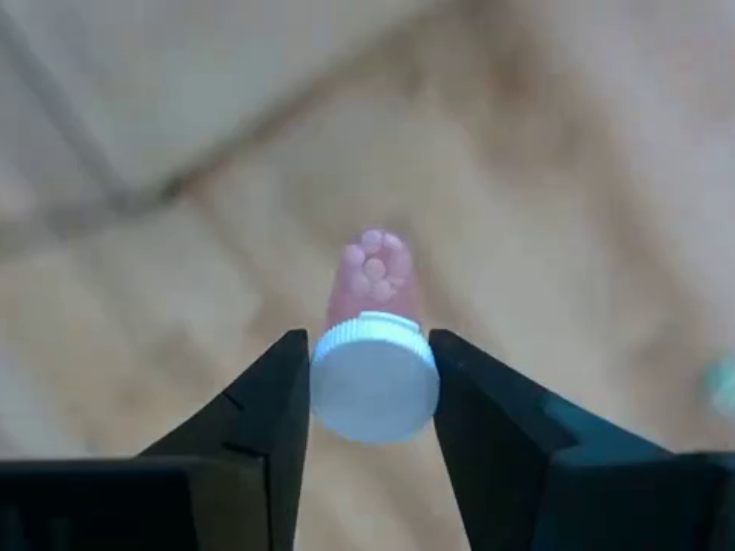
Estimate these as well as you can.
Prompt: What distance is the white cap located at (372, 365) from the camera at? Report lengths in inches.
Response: 4 in.

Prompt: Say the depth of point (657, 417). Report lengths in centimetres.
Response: 29 cm.

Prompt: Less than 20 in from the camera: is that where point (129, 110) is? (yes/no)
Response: Yes.

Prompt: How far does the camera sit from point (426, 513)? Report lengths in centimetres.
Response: 30 cm.

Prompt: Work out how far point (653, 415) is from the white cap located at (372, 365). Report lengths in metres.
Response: 0.25 m.

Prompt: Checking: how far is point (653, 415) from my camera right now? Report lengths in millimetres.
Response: 285 mm.

